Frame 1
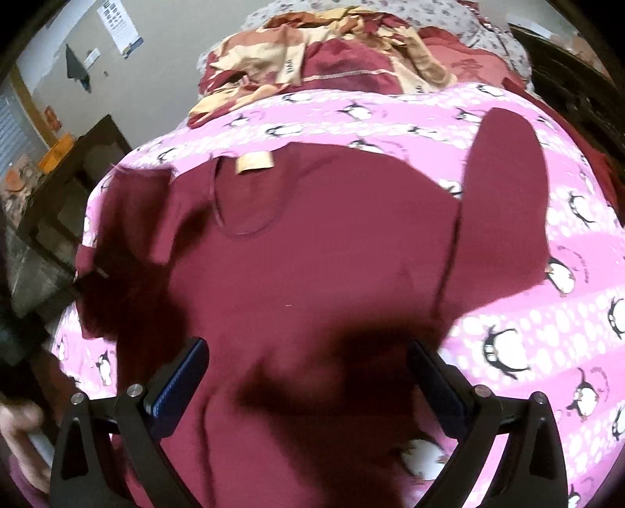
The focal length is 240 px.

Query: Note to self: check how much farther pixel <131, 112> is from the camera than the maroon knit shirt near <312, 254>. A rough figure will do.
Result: 79 centimetres
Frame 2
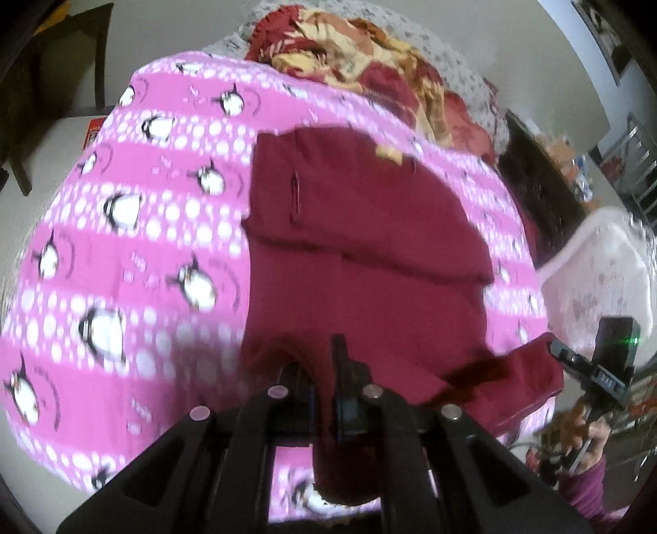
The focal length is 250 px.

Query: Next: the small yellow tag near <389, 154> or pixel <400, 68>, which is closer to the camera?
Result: the small yellow tag near <389, 154>
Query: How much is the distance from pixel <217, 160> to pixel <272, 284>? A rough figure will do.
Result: 19 centimetres
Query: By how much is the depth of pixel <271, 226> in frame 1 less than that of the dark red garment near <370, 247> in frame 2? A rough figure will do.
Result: 6 centimetres
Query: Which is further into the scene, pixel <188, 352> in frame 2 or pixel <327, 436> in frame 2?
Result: pixel <188, 352> in frame 2
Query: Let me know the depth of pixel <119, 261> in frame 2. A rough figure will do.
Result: 19 centimetres
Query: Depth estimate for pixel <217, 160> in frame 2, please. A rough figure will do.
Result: 29 centimetres
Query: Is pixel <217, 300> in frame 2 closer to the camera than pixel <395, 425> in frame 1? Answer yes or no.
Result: no
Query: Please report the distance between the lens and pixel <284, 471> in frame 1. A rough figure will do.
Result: 13 centimetres
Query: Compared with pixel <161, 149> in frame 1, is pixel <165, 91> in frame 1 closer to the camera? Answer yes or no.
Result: no
